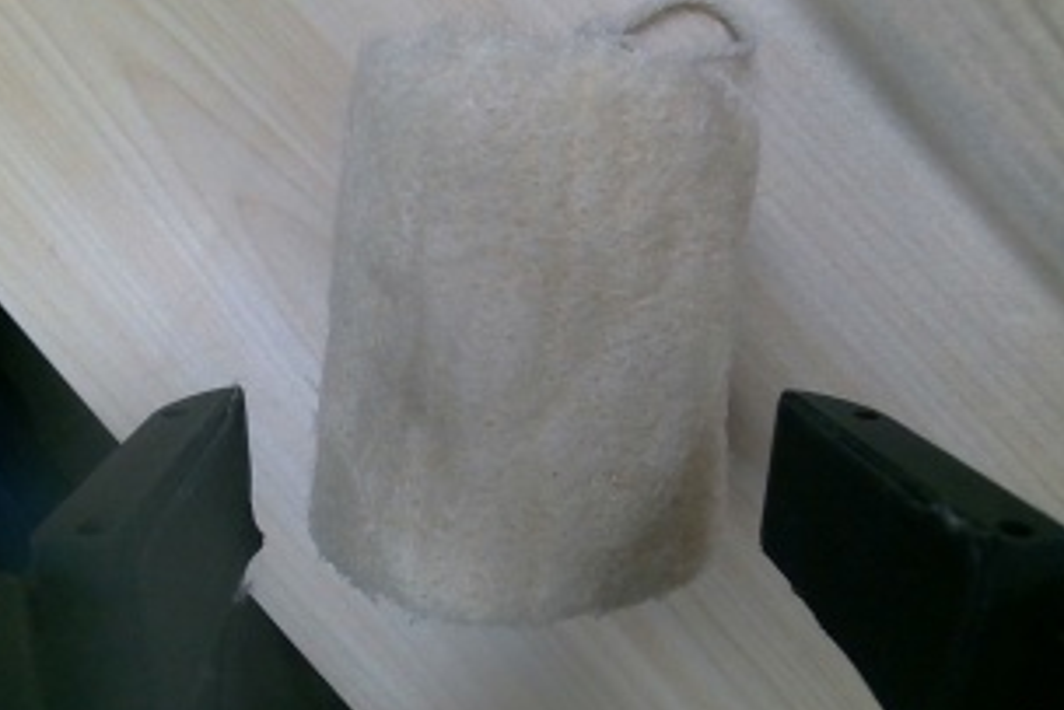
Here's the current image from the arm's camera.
Not the length, the width: how wide is the beige fuzzy roll at pixel (551, 152)? Use a full sentence.
=> The width of the beige fuzzy roll at pixel (551, 152) is 5.6 cm.
Estimate how far from the lens the beige fuzzy roll at pixel (551, 152) is. Use a full sentence.
=> Relative to the camera, the beige fuzzy roll at pixel (551, 152) sits at a depth of 9.2 cm.
